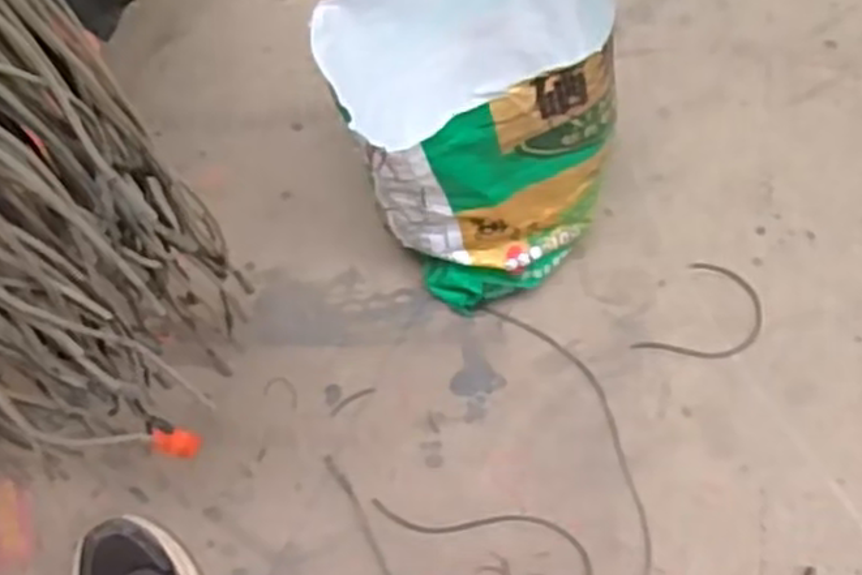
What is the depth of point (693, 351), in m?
0.90
